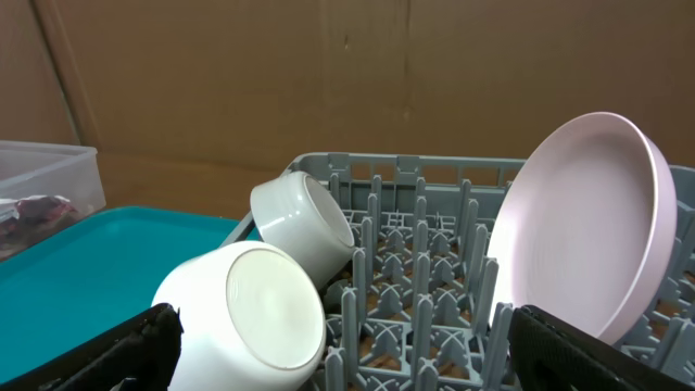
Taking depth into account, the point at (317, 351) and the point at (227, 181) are 51.0 centimeters apart.
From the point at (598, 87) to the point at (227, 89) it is 62.3 centimeters.
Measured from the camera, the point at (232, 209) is 57.4 centimeters away.
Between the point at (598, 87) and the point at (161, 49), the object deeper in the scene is the point at (161, 49).
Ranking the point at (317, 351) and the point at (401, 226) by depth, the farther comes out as the point at (401, 226).
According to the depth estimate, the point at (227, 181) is 67.5 centimeters from the camera.
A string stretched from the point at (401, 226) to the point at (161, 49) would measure 61.1 centimeters.
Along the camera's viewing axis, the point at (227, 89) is 69.3 centimeters out.
